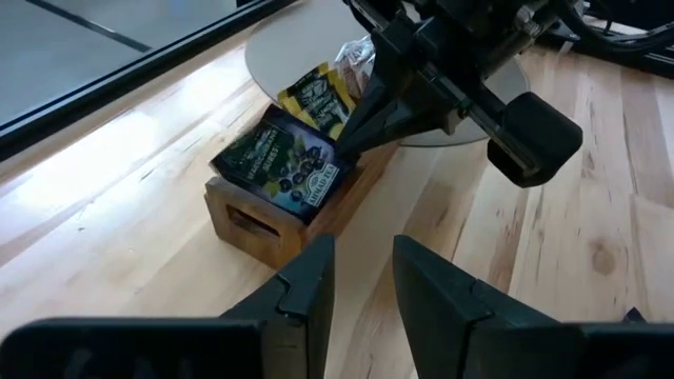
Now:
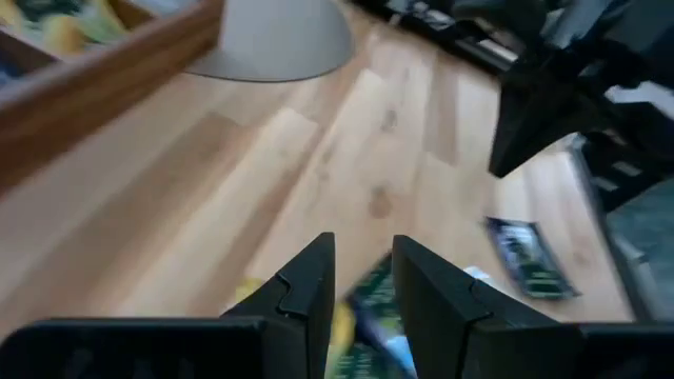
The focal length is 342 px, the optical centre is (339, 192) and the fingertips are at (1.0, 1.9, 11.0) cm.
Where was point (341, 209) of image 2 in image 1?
[564, 265]
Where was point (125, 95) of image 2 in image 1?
[364, 182]
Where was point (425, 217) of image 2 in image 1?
[655, 271]
